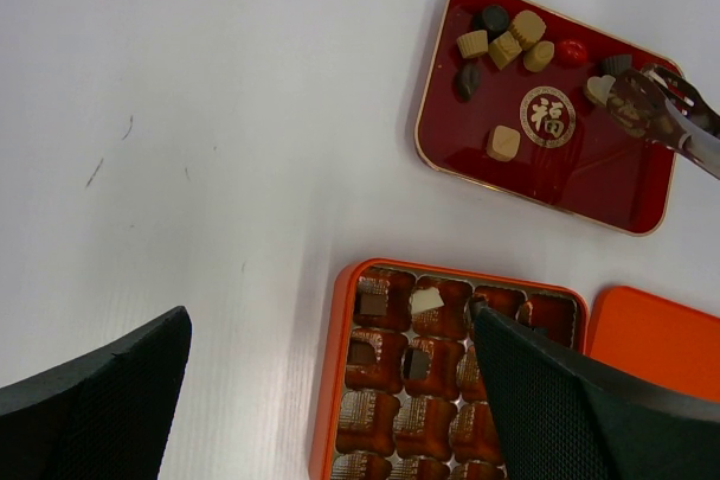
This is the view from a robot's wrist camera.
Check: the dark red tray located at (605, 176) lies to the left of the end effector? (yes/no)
no
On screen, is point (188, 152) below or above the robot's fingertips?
above
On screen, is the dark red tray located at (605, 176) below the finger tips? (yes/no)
no
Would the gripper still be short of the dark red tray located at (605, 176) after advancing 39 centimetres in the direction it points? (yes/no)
no
